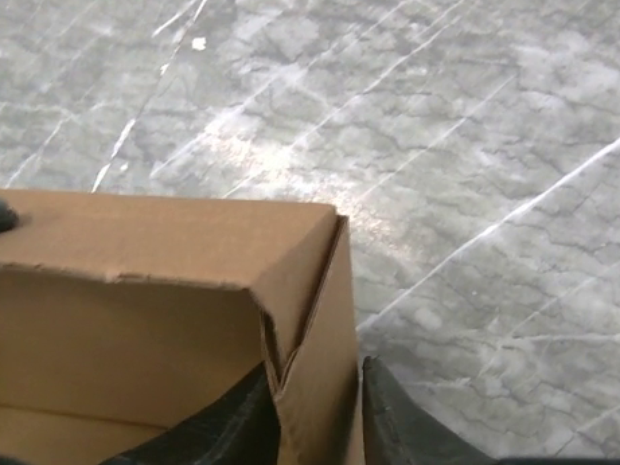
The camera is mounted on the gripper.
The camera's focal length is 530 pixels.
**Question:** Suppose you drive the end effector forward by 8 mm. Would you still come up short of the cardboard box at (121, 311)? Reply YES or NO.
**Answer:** YES.

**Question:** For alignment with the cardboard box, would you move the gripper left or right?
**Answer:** Left.

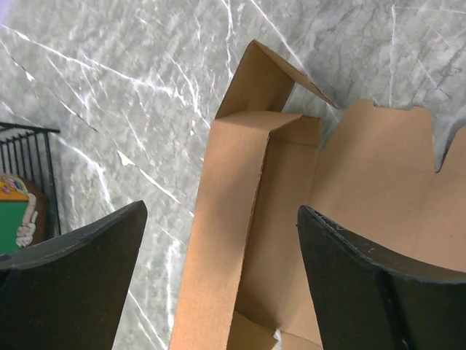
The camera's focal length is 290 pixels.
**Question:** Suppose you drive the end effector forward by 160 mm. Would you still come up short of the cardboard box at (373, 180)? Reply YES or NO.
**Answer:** NO.

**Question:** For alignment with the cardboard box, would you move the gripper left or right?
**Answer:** Right.

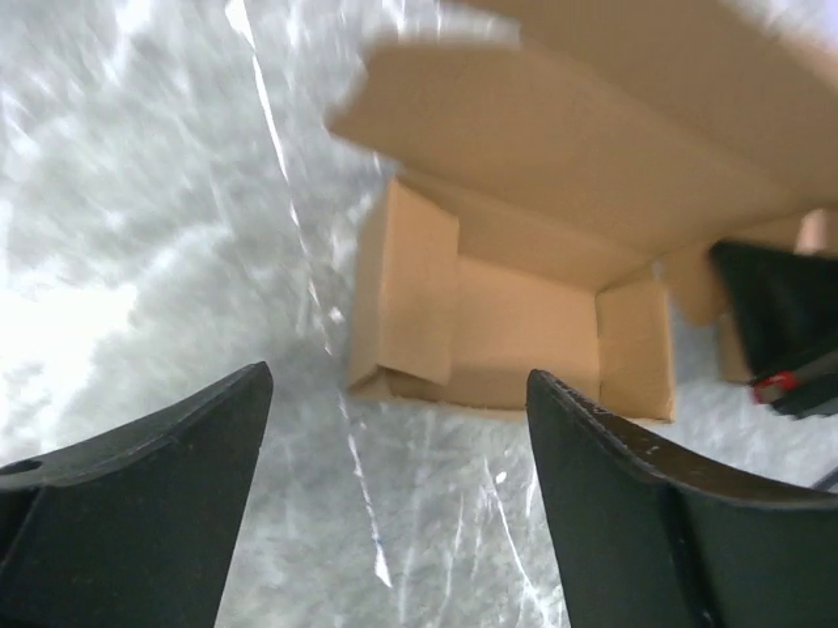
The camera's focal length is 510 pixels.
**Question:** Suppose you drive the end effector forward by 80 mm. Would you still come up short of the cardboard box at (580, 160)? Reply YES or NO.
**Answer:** YES.

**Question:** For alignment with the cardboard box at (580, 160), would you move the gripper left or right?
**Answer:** Right.

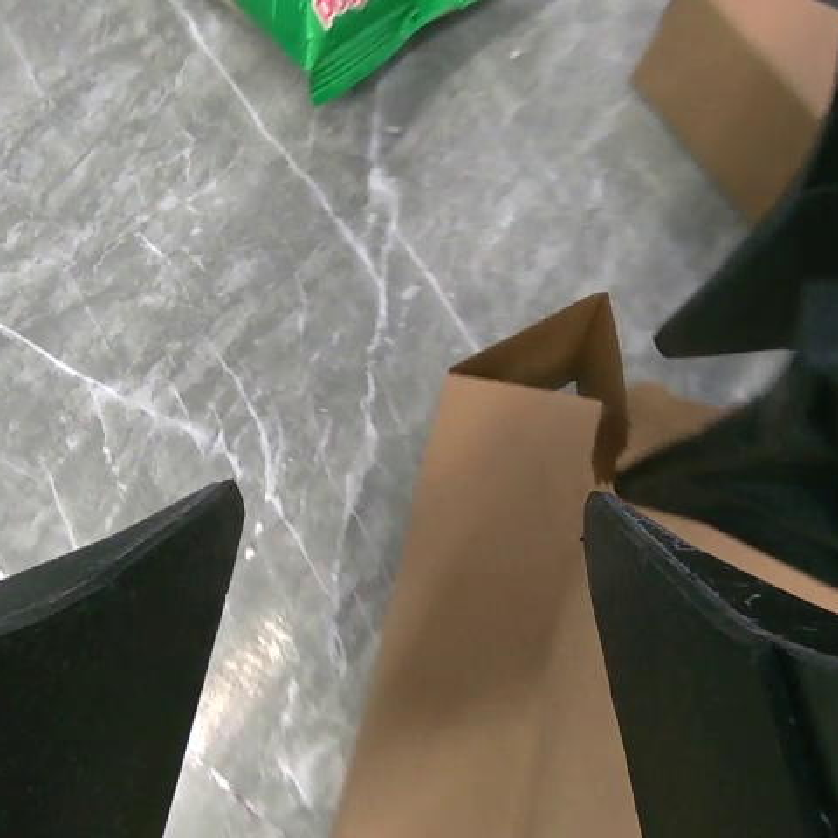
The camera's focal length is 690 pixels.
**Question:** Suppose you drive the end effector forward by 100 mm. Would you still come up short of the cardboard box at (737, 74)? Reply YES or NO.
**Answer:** YES.

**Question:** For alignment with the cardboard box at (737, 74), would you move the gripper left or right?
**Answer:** Right.

